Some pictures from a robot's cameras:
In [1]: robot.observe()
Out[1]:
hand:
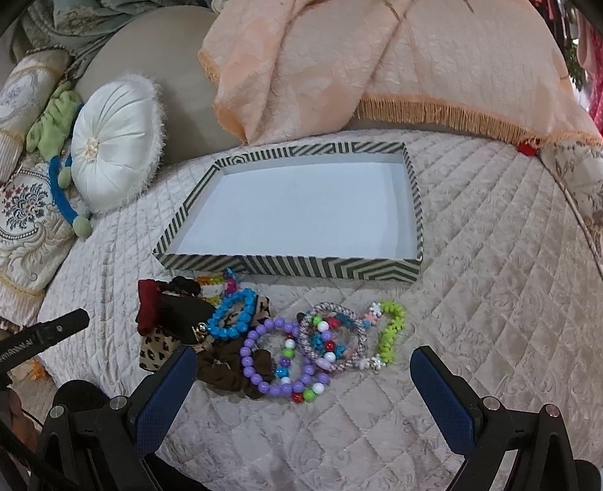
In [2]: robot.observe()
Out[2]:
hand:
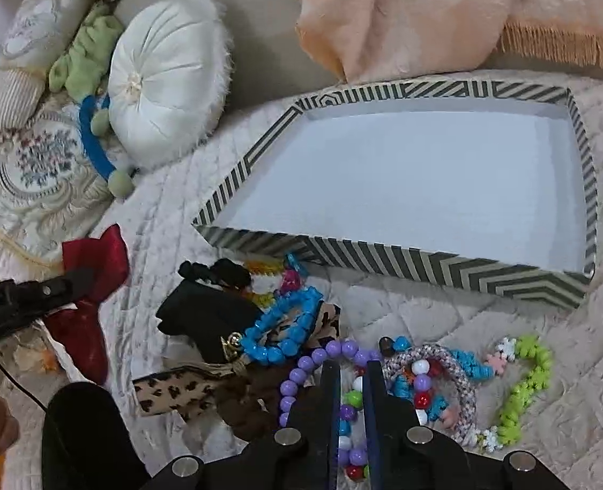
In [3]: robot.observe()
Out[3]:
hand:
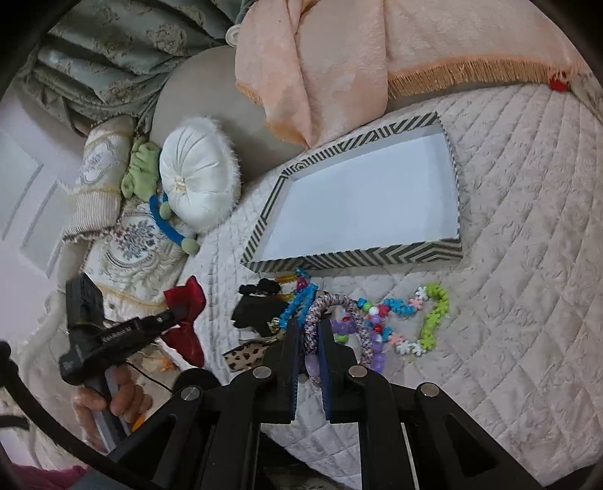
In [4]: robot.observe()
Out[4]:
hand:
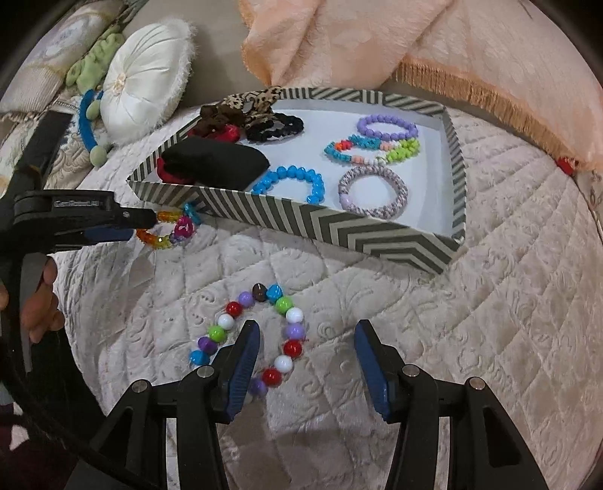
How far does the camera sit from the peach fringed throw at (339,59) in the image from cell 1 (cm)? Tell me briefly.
Close to 37.4 centimetres.

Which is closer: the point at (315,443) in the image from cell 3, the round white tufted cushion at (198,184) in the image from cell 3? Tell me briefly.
The point at (315,443) in the image from cell 3 is closest.

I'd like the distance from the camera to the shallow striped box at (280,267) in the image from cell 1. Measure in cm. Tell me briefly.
25.8 centimetres or so.

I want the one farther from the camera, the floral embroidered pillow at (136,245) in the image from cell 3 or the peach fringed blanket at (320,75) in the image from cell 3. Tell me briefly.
The floral embroidered pillow is the more distant one.

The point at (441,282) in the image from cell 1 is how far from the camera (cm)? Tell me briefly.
22.5 centimetres, roughly.

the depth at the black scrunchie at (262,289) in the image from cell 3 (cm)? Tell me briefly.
Close to 34.1 centimetres.

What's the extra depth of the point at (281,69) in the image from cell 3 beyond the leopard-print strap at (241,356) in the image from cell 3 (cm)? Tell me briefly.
Around 11.5 centimetres, I think.

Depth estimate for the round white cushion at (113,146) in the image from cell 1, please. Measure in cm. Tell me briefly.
46.2 centimetres from the camera.

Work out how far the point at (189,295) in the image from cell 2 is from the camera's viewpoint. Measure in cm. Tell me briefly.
I'd estimate 25.9 centimetres.

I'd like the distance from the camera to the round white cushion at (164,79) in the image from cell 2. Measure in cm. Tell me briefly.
I'd say 52.2 centimetres.

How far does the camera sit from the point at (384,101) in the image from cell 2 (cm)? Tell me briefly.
35.1 centimetres, roughly.

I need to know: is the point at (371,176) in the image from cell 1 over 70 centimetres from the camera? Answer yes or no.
No

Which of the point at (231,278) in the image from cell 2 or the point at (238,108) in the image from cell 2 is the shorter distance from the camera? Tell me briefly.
Closer: the point at (231,278) in the image from cell 2

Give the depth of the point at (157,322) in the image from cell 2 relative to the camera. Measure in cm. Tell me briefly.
Its depth is about 30.3 centimetres.

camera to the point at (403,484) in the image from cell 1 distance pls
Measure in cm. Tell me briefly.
I'd say 11.7 centimetres.

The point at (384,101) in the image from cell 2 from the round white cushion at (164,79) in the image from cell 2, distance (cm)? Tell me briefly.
Roughly 41.3 centimetres in a straight line.

